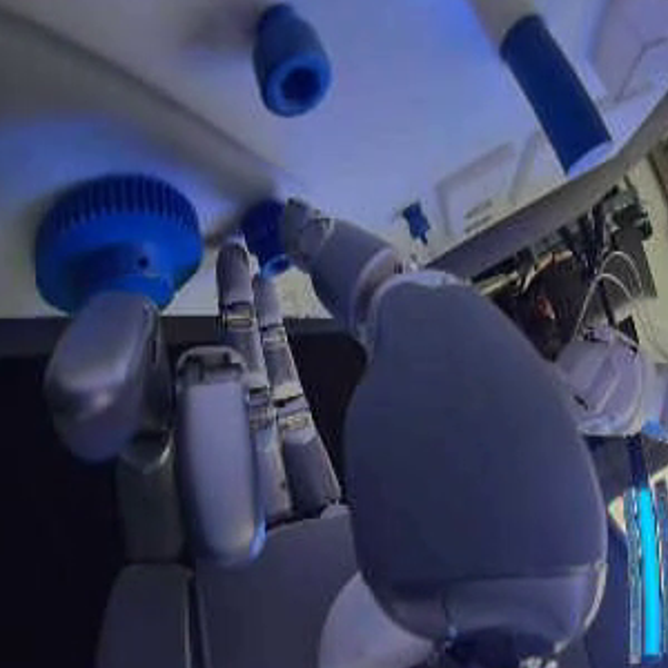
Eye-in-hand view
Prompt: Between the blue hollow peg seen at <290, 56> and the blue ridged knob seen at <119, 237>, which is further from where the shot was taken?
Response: the blue ridged knob

